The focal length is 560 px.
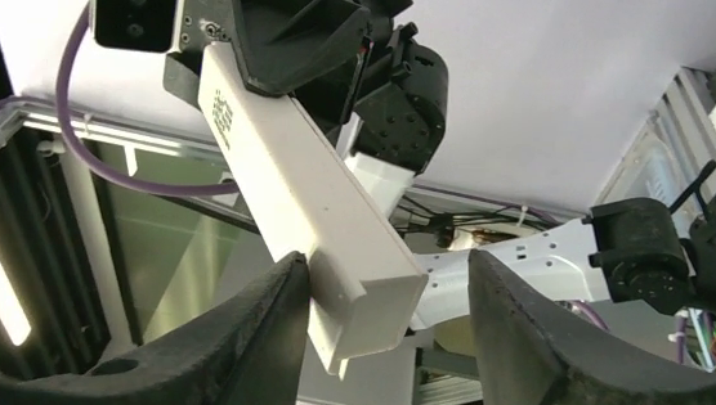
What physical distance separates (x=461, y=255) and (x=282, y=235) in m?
0.38

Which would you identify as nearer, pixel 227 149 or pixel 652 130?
pixel 227 149

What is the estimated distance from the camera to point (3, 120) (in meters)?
0.83

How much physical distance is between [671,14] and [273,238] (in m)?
0.66

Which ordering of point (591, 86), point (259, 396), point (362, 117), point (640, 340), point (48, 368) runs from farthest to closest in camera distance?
point (48, 368) > point (591, 86) > point (640, 340) > point (362, 117) > point (259, 396)

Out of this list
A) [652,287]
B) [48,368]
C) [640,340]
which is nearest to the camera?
[652,287]

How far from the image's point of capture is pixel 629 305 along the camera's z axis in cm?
69.4

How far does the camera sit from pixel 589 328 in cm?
8.8

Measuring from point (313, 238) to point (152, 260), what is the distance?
368.5 cm

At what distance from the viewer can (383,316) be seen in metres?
0.15

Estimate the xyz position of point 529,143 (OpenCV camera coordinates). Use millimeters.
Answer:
(254, -87, 804)

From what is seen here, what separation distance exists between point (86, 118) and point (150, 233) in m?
2.69

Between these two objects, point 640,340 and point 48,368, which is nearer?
point 640,340

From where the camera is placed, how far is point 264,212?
179mm

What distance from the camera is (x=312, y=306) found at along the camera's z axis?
15.3 cm

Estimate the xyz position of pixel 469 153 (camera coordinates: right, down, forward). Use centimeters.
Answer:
(17.0, -7.4, 83.4)

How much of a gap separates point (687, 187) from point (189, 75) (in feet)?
1.86

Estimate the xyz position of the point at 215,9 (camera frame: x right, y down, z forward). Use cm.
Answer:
(-6.6, -9.0, 26.1)

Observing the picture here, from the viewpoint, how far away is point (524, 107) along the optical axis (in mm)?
759

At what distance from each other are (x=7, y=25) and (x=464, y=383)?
224.4cm

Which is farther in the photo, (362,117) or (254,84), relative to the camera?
(362,117)

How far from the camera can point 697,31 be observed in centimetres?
64.3

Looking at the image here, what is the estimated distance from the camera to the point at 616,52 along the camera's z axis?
2.228ft
